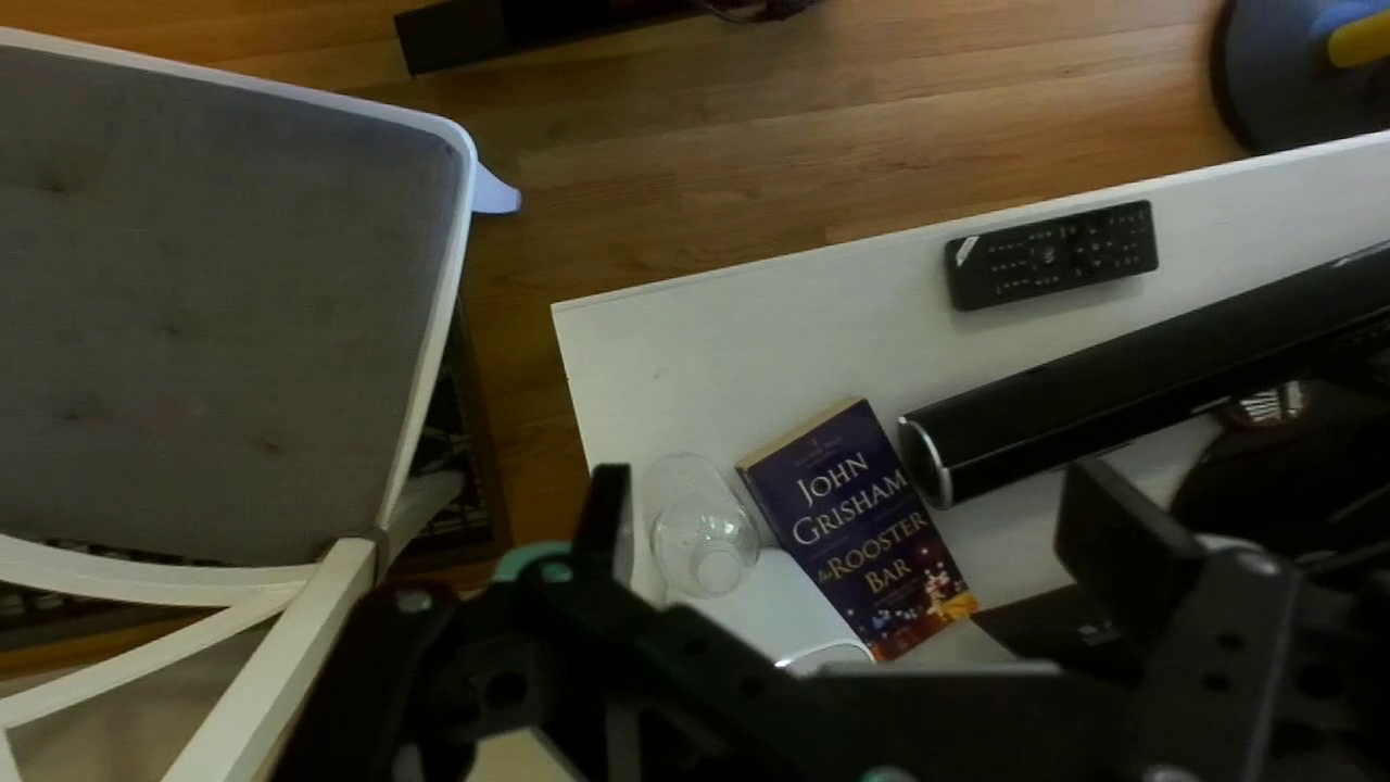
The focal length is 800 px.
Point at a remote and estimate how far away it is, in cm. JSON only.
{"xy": [1052, 257], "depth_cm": 59.5}
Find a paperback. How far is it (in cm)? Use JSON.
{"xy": [858, 531], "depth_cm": 59.5}
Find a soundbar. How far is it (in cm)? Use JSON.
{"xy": [1140, 379], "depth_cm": 56.7}
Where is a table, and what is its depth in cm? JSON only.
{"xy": [749, 348], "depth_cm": 60.4}
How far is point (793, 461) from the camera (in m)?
0.59
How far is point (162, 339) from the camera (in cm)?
69.0
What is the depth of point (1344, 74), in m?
1.27
